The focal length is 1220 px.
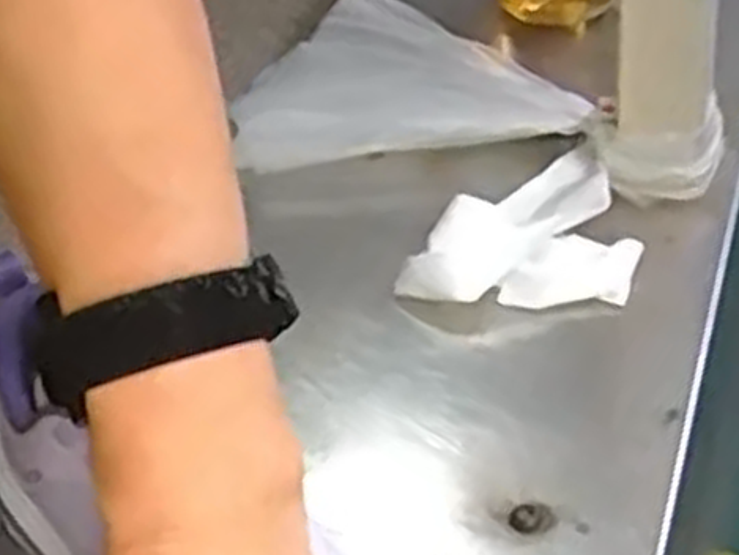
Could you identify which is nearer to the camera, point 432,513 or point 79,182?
point 79,182

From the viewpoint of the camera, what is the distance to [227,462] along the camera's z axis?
0.327m

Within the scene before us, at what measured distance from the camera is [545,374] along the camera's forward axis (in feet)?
1.740

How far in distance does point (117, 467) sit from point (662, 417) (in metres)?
0.259

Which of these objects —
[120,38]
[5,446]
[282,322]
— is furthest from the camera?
[5,446]

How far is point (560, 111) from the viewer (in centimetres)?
62.6

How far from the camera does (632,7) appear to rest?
541 mm

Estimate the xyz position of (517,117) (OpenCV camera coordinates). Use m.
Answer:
(0.076, -0.083, 0.627)

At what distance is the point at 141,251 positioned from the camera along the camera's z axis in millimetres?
317

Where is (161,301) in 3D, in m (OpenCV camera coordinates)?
(-0.054, 0.006, 0.316)

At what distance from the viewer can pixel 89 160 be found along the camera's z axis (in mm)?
309

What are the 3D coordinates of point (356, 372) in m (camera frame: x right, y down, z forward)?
(-0.006, 0.041, 0.528)

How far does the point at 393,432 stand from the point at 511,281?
99mm

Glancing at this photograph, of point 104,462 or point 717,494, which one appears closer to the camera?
point 104,462

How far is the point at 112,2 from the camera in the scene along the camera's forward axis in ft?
1.001

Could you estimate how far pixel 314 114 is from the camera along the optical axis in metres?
0.683

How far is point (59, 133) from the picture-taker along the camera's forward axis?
1.015 feet

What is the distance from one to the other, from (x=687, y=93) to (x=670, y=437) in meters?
0.159

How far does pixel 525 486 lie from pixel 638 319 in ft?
0.361

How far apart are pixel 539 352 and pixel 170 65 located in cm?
27.2

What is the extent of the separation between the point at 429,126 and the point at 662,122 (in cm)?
12.3

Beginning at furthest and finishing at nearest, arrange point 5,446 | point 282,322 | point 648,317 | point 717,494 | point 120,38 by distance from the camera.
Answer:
point 648,317 > point 717,494 > point 5,446 > point 282,322 > point 120,38
